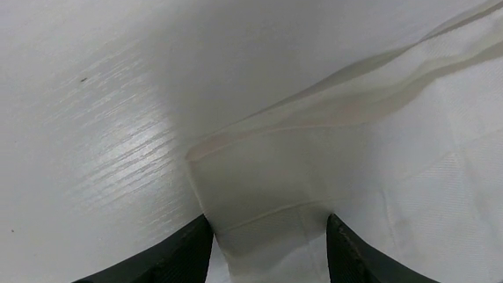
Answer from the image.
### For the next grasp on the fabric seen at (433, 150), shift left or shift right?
Right.

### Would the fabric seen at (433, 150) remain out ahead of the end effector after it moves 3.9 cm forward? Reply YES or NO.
NO.

